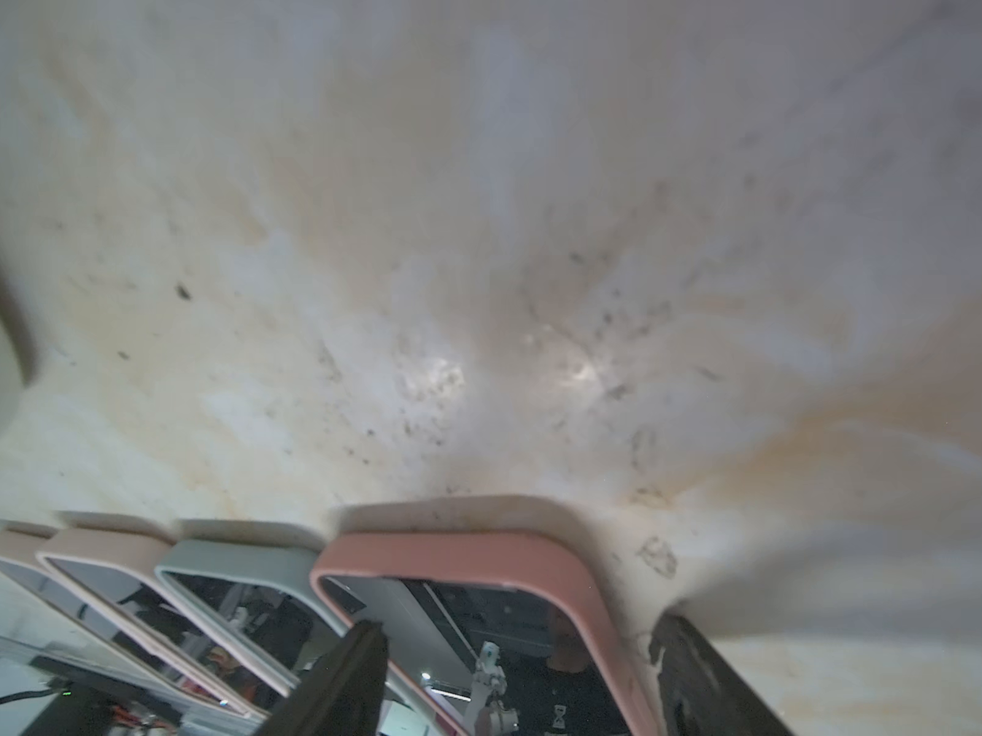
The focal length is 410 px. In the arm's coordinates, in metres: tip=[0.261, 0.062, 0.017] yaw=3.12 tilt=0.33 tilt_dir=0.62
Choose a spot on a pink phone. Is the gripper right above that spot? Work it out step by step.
Pink phone: at (451, 553)
Going straight down, the gripper lands at: (525, 623)
Gap right in the picture ≈ -0.017 m
Gap up in the picture ≈ 0.016 m
Picture right, in the arm's axes = (cos(yaw), sin(yaw)) = (cos(3.12), sin(3.12)) = (-1.000, 0.022)
Picture up, in the arm's axes = (-sin(yaw), cos(yaw)) = (-0.022, -1.000)
Move = gap right * picture right + gap up * picture up = -0.017 * (-1.000, 0.022) + 0.016 * (-0.022, -1.000) = (0.017, -0.016) m
New position = tip + move = (0.261, 0.062) + (0.017, -0.016) = (0.278, 0.046) m
Length of the move = sqrt(0.017^2 + (-0.016)^2) = 0.023 m
Lined up (within 0.02 m)? 0.023 >= 0.02, so no
